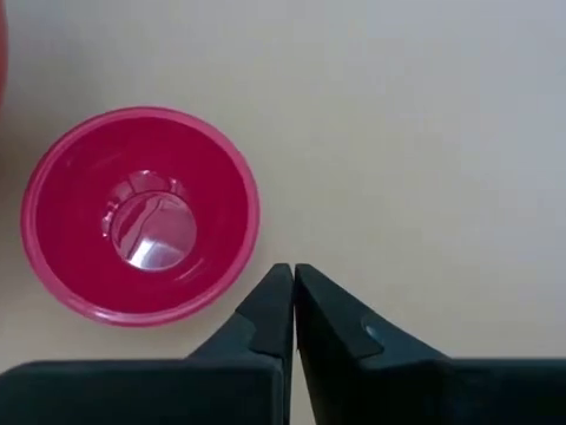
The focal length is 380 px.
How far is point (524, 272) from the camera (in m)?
0.286
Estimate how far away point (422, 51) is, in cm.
33.0
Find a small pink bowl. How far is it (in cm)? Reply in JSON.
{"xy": [139, 220], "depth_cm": 23.3}
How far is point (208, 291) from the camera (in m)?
0.193
